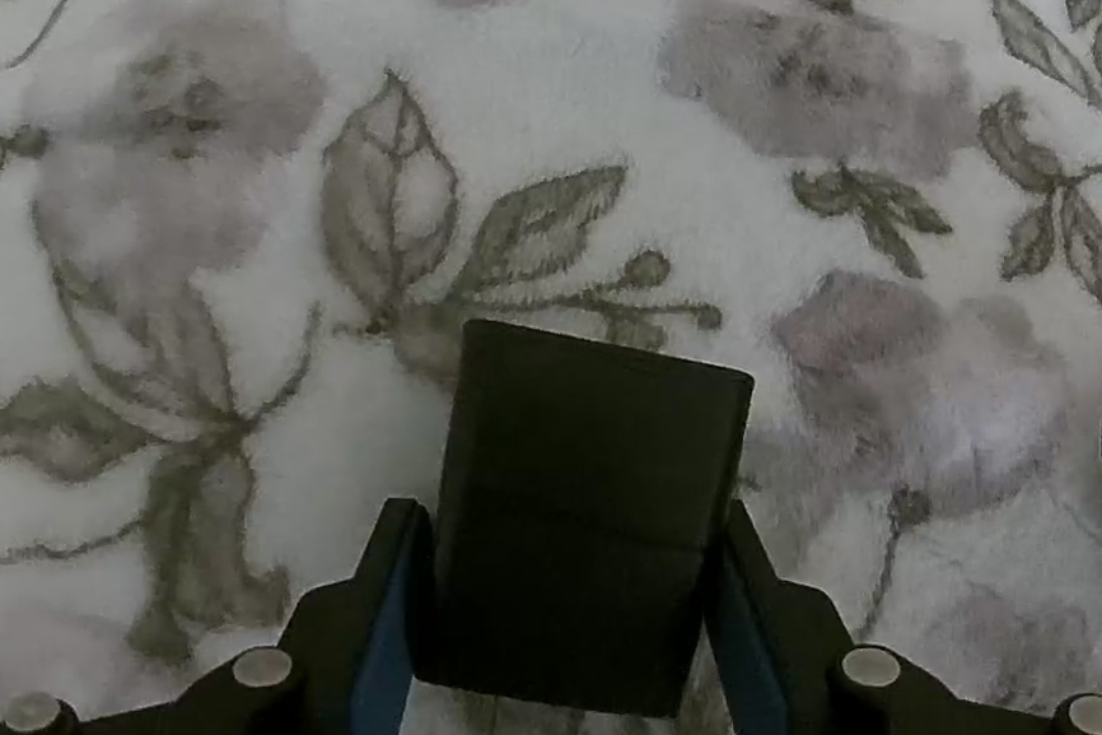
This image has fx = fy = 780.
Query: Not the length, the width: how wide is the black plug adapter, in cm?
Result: Roughly 3.7 centimeters
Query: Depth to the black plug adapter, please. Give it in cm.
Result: Roughly 10.3 centimeters
